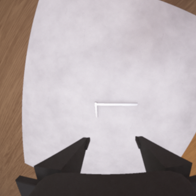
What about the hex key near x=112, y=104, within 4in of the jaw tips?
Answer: nope
